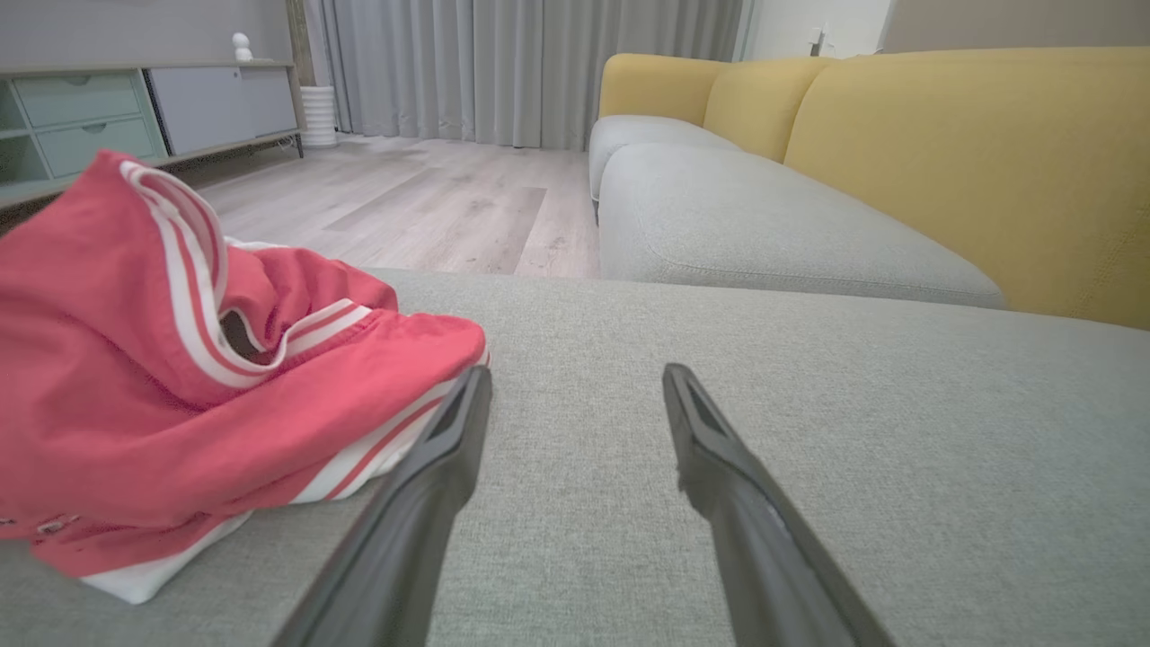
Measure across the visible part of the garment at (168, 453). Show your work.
Real size ≈ 15.7 cm
Edges: (102, 589), (268, 248)
Apparent size = √((268 − 102)² + (589 − 248)²) = 379 px
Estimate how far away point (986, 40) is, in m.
1.065
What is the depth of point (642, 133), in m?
1.751
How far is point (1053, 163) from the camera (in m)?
0.603
